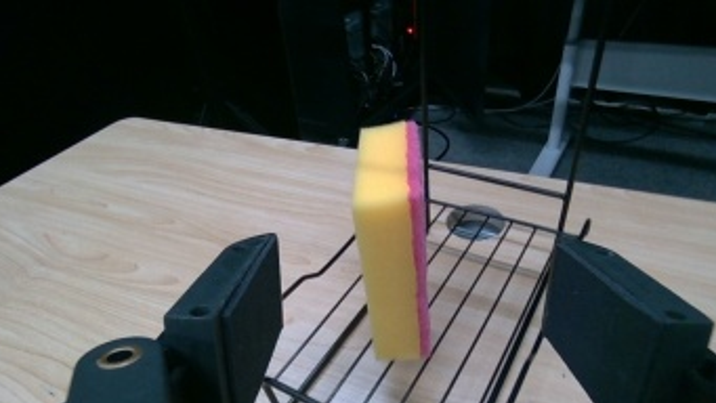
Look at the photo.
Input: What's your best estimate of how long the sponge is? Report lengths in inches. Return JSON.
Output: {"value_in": 4.8}
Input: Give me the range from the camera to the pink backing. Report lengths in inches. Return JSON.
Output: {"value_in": 7.7}
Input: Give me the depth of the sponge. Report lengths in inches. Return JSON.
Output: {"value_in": 7.7}
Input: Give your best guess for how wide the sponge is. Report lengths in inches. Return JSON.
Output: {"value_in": 1.1}
